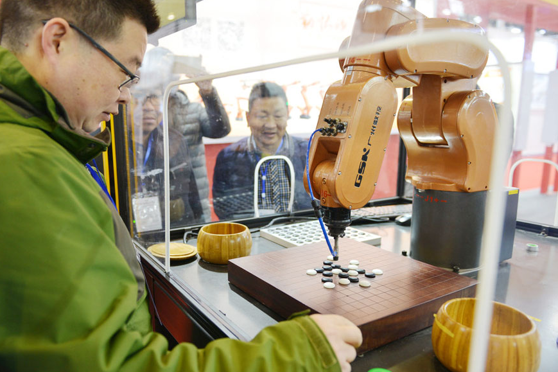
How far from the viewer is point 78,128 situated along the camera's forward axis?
821 mm

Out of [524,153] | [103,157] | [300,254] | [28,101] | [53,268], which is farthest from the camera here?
[524,153]

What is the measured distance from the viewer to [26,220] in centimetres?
56

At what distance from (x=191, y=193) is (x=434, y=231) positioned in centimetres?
154

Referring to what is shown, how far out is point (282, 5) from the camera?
3.23m

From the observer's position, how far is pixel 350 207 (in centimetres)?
106

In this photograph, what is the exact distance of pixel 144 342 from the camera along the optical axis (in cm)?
62

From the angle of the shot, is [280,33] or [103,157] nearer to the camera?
[103,157]

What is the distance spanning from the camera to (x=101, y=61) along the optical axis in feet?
2.59

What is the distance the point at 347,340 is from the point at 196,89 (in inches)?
97.5

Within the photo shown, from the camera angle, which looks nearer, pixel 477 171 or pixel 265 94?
pixel 477 171

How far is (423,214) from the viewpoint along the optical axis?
1357mm

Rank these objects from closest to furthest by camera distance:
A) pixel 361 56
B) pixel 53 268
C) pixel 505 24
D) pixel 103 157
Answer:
pixel 53 268 < pixel 361 56 < pixel 103 157 < pixel 505 24

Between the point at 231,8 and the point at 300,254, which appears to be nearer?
the point at 300,254

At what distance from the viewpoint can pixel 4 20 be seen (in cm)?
77

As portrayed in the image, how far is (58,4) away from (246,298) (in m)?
0.85

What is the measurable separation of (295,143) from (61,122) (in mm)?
2759

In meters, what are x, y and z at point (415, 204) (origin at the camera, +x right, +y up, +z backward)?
(0.49, -0.07, -1.40)

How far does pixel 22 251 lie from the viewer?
0.55 meters

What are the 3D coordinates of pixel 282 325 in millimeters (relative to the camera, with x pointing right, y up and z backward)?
(5, -241, -675)

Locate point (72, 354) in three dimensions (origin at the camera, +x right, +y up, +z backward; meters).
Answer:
(-0.28, -0.23, -0.53)

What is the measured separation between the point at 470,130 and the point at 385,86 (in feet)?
1.19

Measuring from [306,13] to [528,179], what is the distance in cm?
218
